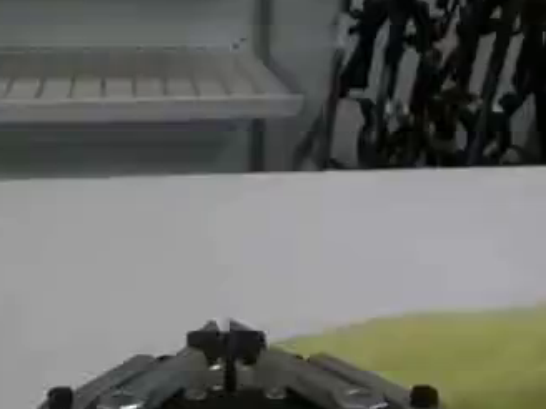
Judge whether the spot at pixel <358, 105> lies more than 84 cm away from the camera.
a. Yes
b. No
a

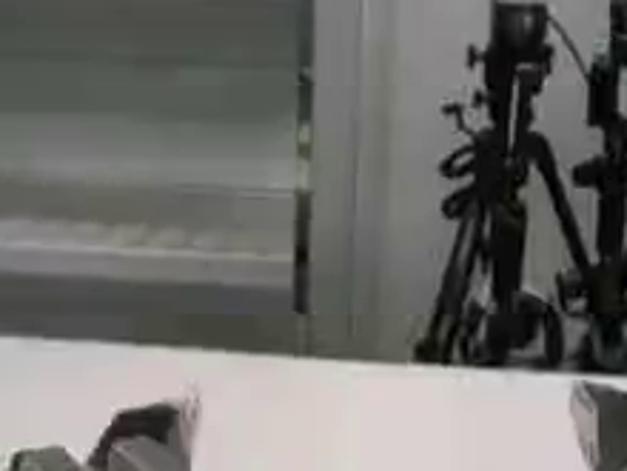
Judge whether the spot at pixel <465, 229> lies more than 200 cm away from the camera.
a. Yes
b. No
b

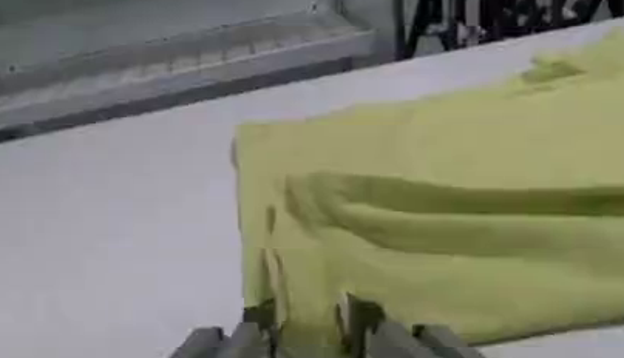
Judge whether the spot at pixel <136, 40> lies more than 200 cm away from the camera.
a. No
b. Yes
a

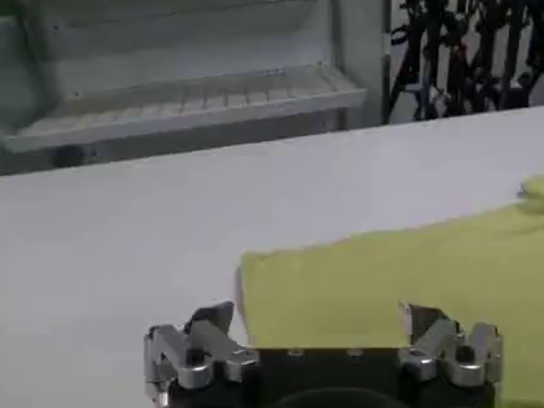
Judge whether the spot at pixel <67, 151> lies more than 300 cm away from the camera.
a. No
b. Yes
a

